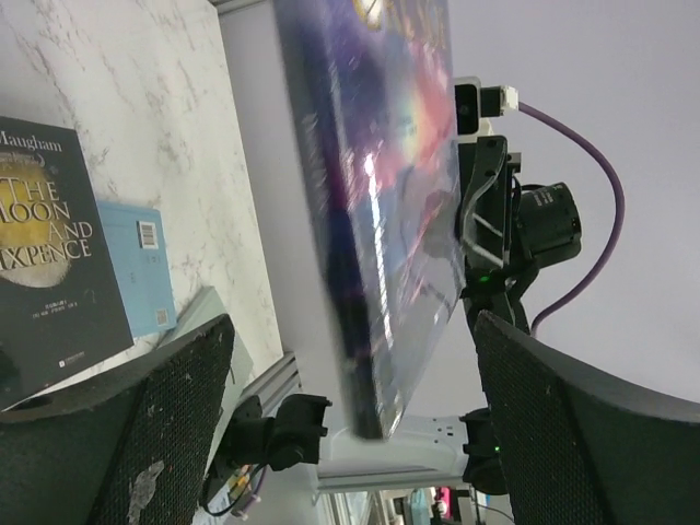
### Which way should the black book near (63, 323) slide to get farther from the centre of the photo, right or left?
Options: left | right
left

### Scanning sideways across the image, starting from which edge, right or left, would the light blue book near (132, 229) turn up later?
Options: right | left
right

